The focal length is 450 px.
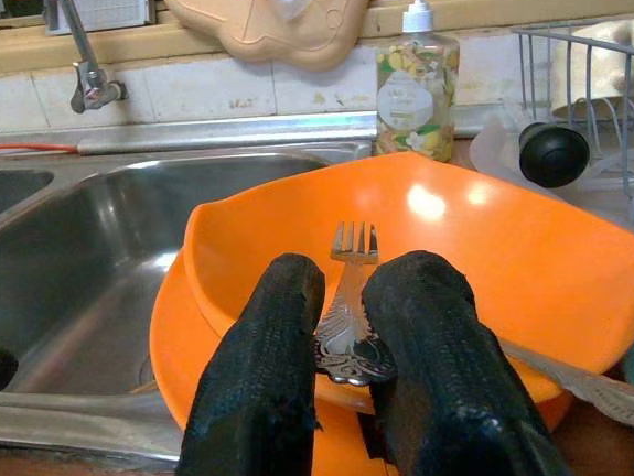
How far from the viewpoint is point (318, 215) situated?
0.27m

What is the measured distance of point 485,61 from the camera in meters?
0.51

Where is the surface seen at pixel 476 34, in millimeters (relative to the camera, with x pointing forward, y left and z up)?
(503, -182, 232)

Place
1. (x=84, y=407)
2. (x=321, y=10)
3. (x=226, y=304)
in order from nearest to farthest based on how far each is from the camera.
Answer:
(x=226, y=304) < (x=84, y=407) < (x=321, y=10)

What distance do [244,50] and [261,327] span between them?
53.7cm

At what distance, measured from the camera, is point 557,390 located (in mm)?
127

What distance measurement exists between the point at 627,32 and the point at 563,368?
38.2cm

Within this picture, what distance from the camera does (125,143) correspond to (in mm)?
608

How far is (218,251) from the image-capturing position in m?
0.21

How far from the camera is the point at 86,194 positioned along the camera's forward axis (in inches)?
20.74

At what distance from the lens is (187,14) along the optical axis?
0.54 m

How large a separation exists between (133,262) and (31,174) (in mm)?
187

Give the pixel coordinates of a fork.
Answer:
(348, 285)

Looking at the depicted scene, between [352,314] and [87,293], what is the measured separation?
506 millimetres

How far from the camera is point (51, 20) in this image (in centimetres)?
61.5

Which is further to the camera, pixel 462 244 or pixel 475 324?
pixel 462 244

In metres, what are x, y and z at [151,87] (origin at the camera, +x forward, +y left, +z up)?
(0.605, 0.229, 0.208)

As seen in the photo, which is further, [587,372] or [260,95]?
[260,95]
